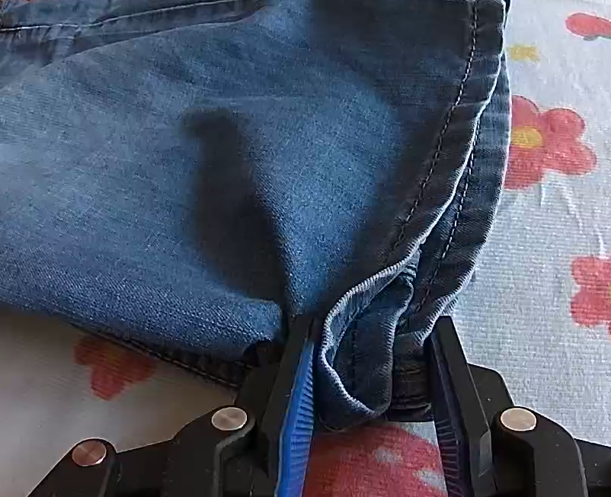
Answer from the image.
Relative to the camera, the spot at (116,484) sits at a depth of three inches.
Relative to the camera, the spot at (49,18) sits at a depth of eleven inches.
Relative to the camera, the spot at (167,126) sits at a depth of seven inches.
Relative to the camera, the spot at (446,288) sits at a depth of five inches.
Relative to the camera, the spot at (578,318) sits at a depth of five inches.
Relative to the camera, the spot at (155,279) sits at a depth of five inches.
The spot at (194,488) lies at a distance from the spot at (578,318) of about four inches.
